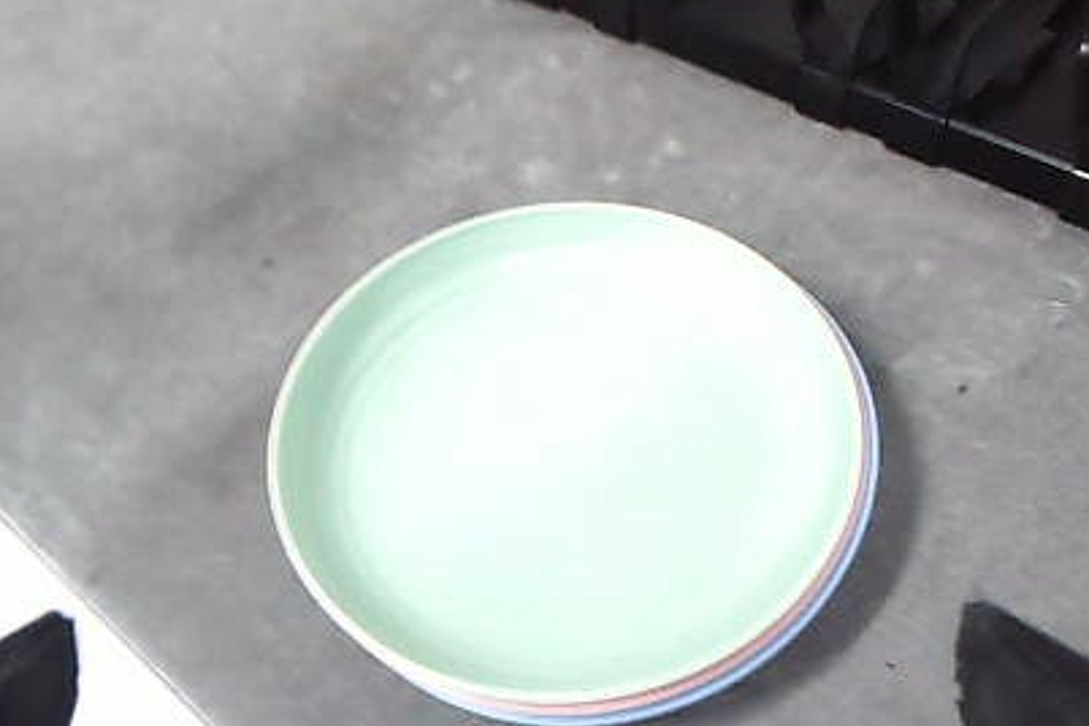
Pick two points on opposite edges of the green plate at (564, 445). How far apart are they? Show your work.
Real span ≈ 20.4 cm
Edge pixels: (269, 453), (865, 453)
Span in the image = 865 − 269 = 596 px
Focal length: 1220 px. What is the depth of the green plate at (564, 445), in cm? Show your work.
Distance from the camera = focal length × real span / span in the image = 1220 × 20.4 / 596 = 41.8 cm
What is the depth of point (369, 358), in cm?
46.7
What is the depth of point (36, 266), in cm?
58.5
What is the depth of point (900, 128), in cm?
49.1
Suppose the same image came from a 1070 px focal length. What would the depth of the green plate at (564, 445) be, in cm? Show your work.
Distance from the camera = focal length × real span / span in the image = 1070 × 20.4 / 596 = 36.6 cm
